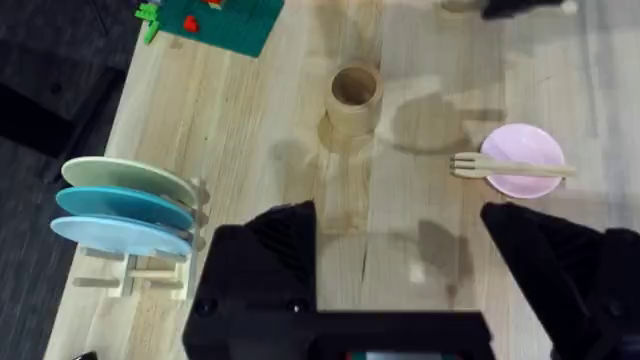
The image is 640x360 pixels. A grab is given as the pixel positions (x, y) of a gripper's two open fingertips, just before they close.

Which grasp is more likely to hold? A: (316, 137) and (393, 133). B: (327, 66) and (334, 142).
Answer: B

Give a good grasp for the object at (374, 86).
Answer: [[317, 102], [391, 98]]

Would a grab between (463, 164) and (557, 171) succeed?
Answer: No

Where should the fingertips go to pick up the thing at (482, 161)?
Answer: [[480, 134], [541, 203]]

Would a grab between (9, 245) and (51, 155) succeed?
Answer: No

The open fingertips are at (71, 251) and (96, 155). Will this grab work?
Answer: Yes

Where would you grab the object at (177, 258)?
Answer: [[71, 248], [120, 157]]

